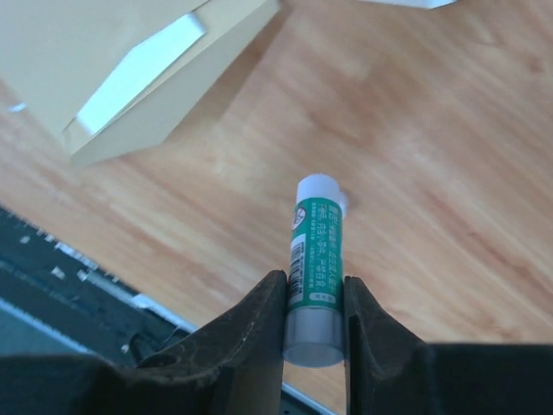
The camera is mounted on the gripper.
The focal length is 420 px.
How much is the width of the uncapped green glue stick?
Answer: 18 millimeters
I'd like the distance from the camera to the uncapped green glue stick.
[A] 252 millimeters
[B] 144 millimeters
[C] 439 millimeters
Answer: [B] 144 millimeters
